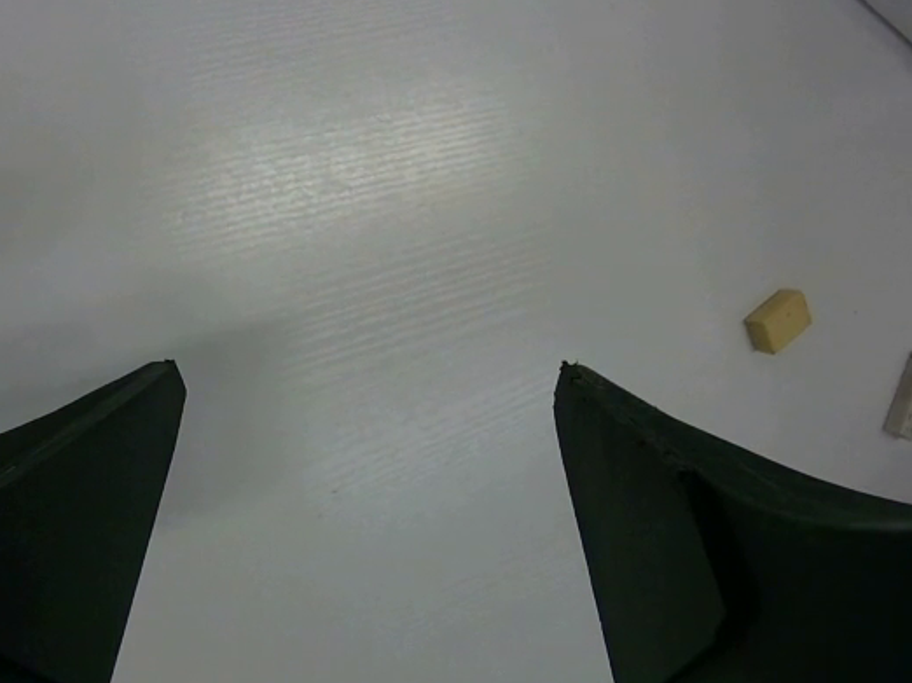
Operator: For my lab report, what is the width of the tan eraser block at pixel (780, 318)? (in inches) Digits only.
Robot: 1.0
